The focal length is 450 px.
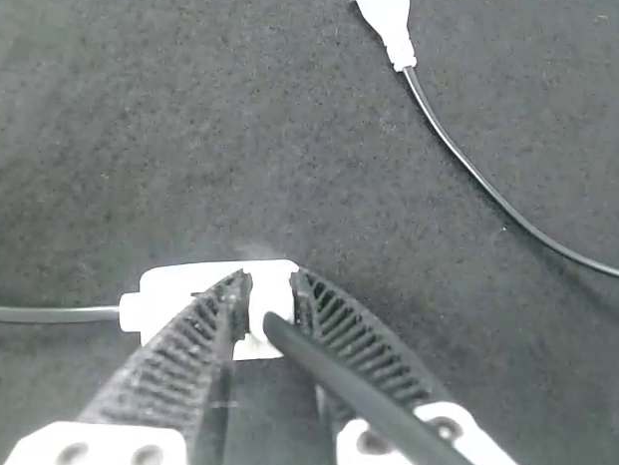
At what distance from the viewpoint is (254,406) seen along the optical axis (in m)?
0.150

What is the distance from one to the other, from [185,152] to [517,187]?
127 mm

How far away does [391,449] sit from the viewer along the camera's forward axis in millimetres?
75

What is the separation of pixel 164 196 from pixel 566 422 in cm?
16.2

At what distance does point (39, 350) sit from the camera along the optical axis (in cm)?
14.6

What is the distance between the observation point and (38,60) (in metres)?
0.167

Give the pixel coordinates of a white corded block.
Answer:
(189, 297)

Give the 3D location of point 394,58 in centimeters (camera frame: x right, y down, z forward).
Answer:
(3.4, -7.0, 18.1)

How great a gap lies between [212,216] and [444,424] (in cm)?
10.8

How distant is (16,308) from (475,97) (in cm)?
18.5

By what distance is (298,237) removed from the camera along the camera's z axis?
163mm

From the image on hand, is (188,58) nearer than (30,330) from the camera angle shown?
No

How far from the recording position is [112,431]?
7.4 cm

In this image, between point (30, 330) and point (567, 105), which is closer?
point (30, 330)

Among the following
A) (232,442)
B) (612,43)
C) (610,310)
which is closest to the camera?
(232,442)

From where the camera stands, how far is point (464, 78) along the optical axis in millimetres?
185

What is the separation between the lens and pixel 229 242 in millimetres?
160

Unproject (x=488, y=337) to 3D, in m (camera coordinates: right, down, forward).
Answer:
(0.064, 0.037, 0.164)
